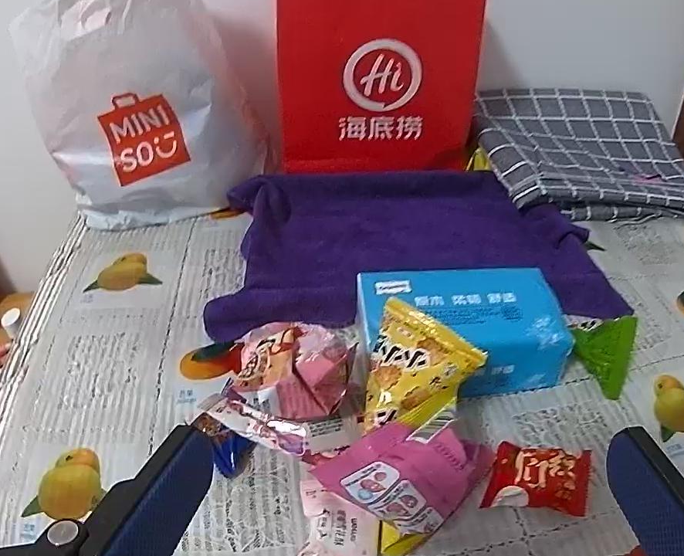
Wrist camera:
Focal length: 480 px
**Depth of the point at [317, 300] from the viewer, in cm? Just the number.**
38.9

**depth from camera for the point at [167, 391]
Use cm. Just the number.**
35.1

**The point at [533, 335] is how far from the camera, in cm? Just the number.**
31.6

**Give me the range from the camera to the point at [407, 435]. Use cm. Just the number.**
25.7

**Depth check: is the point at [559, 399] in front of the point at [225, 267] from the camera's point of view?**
yes

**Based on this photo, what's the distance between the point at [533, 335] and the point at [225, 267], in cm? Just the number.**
30.1

